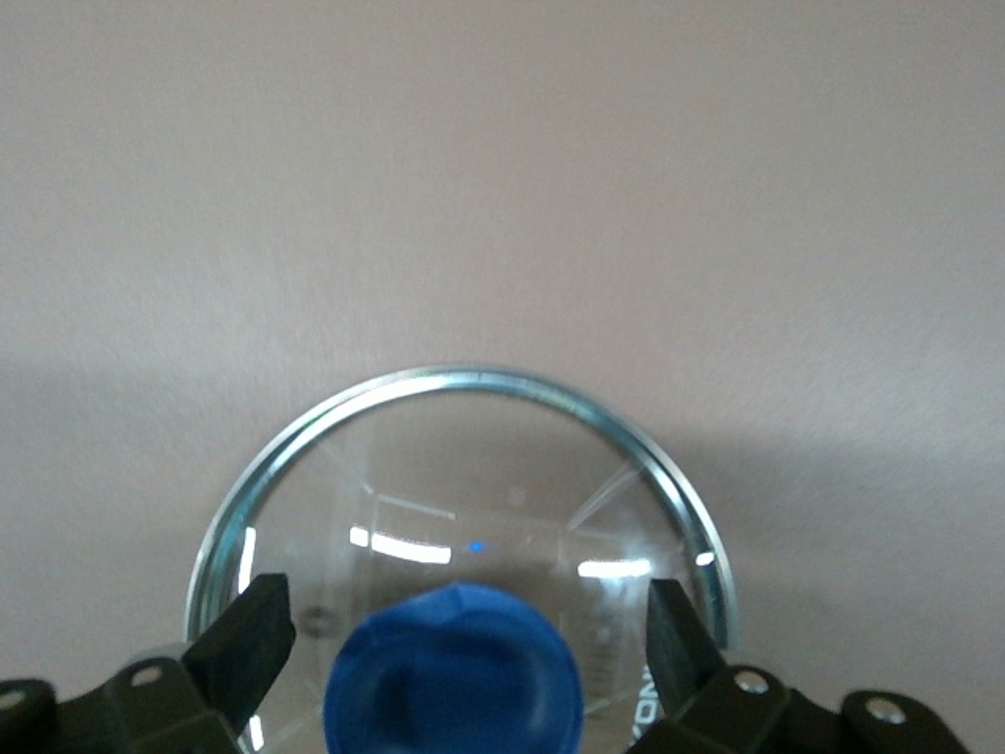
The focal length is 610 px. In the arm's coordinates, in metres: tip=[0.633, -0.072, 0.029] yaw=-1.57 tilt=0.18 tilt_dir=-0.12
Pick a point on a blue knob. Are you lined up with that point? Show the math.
Blue knob: pixel (454, 676)
Where the gripper would land: (469, 613)
Gap right in the image ≈ -0.003 m
Gap up in the image ≈ -0.010 m
Image right, in the arm's axes = (cos(yaw), sin(yaw)) = (cos(-1.57), sin(-1.57)) = (0.001, -1.000)
Image up, in the arm's axes = (-sin(yaw), cos(yaw)) = (1.000, 0.001)
Move = gap right · image right + gap up · image up = -0.003 · (0.001, -1.000) + (-0.010) · (1.000, 0.001) = (-0.010, 0.003) m
New position = tip + move = (0.633, -0.072) + (-0.010, 0.003) = (0.623, -0.069) m
Length of the move = √((-0.010)² + 0.003²) = 0.010 m
Lined up (within 0.02 m)? 0.010 < 0.02, so yes
